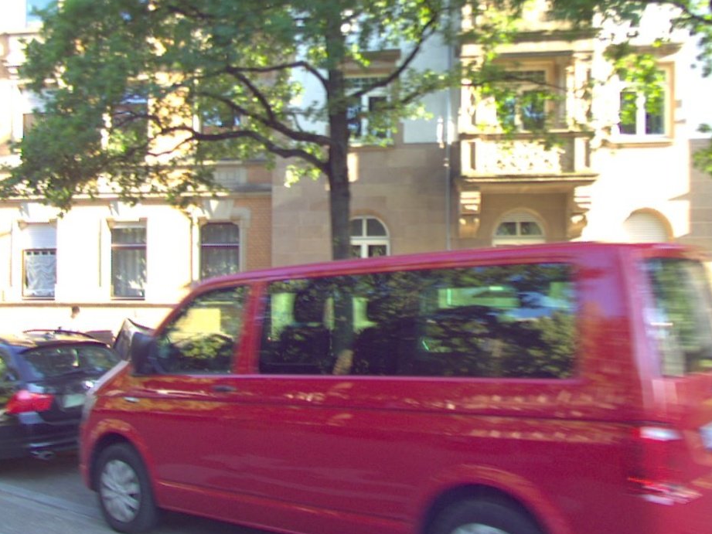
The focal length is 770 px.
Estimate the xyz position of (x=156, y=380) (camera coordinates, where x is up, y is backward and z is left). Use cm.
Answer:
(-78, -531, 141)

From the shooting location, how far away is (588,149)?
18.6 meters

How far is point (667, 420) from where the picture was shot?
3379 mm

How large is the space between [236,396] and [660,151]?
17453 mm

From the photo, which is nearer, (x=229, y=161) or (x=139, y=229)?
(x=229, y=161)

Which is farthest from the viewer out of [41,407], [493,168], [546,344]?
[493,168]

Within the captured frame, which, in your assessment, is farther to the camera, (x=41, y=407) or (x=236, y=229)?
(x=236, y=229)

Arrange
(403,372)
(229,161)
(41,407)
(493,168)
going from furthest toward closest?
(493,168) > (229,161) > (41,407) > (403,372)

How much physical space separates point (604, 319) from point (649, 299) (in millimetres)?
203

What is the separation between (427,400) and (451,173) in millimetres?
16157

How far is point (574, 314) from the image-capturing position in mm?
3518

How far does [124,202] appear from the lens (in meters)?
16.4

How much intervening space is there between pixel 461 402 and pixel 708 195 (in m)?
17.8

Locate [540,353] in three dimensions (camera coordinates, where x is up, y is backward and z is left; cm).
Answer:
(-40, -367, -86)

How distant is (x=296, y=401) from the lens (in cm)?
449

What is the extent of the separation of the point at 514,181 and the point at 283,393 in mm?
14809

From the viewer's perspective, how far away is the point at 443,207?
19.7m

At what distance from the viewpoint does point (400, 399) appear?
4078mm

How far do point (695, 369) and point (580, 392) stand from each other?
52 centimetres

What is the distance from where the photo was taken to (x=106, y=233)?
20.5 m

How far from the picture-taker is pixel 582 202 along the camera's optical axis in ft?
60.8

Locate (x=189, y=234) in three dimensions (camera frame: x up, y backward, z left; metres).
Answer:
(0.83, -20.27, 4.42)
